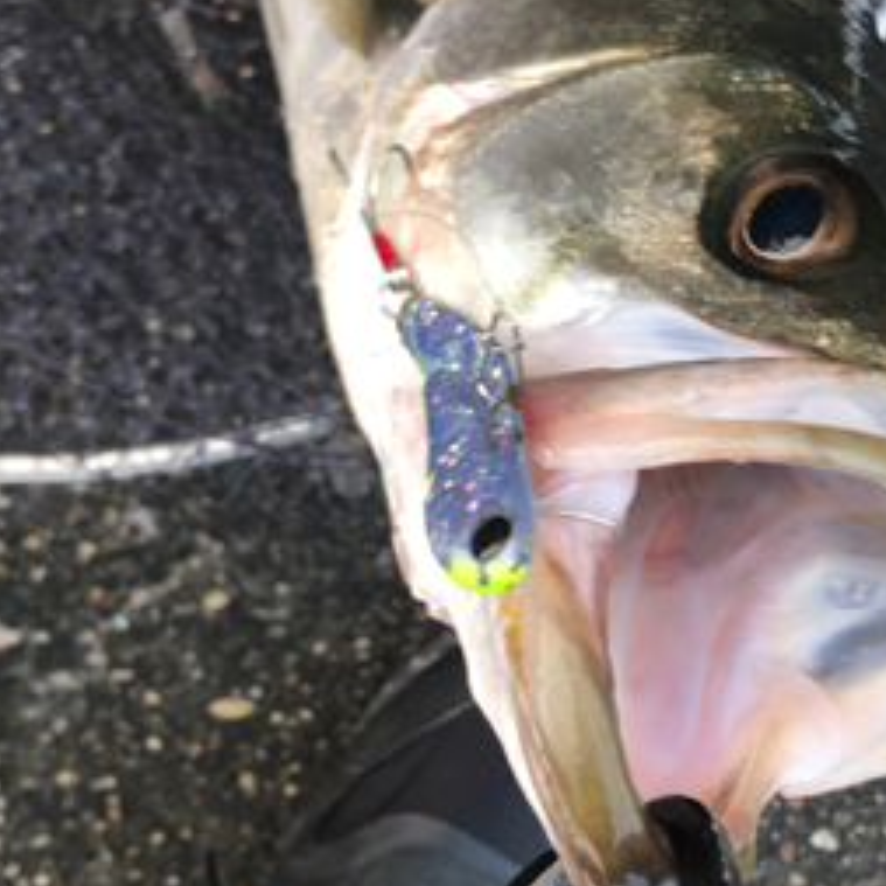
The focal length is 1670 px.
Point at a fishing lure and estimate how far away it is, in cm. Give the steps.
Pixel: (467, 432)
Endpoints: (397, 152), (506, 590)
Apparent size = √((506 − 397)² + (590 − 152)²) = 451 px
True size ≈ 8.0 cm
Distance = focal length × true size / apparent size = 1670 × 8.0 / 451 = 29.6 cm
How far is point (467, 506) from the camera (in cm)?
29.2
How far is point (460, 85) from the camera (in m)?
0.352
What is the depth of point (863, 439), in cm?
28.1
